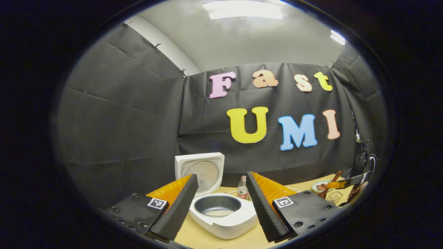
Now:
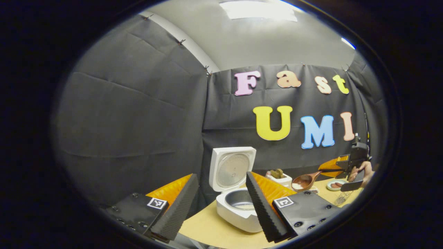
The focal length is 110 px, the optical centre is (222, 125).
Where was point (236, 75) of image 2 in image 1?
[211, 77]
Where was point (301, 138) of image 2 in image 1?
[279, 139]
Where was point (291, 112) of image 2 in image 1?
[268, 113]
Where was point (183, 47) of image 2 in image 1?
[158, 51]
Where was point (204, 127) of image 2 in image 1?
[180, 132]
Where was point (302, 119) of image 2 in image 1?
[280, 119]
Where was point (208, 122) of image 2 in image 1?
[183, 127]
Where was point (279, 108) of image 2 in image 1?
[253, 110]
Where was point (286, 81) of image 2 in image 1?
[262, 81]
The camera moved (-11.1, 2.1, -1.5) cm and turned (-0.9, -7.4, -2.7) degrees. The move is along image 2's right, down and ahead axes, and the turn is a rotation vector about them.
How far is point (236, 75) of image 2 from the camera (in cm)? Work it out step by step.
In image 1: (211, 77)
Lens distortion: too large to triangulate
Depth by eye: about 117.6 cm
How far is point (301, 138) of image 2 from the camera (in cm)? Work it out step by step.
In image 1: (279, 139)
Lens distortion: too large to triangulate
Depth by eye: about 75.7 cm
